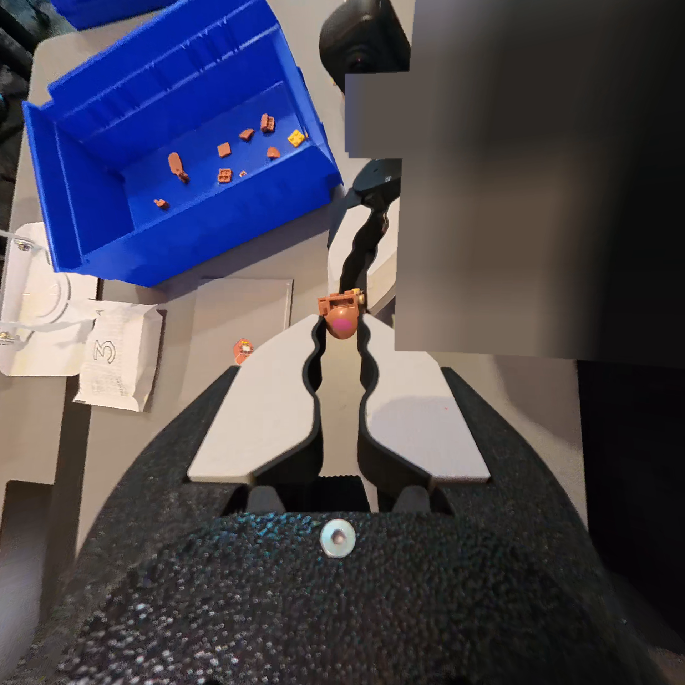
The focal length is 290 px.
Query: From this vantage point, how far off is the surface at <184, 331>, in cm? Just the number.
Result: 36.3
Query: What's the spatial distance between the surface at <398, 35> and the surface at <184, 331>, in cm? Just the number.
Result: 34.6
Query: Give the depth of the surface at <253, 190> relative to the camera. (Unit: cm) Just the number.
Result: 26.8
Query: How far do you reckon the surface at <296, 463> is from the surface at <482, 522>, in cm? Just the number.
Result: 4.1
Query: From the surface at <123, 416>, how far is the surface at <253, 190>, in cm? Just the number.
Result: 32.4
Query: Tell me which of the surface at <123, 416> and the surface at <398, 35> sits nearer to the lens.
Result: surface at <398, 35>
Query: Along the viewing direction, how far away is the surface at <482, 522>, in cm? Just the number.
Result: 5.5
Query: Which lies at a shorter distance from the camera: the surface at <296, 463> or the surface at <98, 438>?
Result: surface at <296, 463>
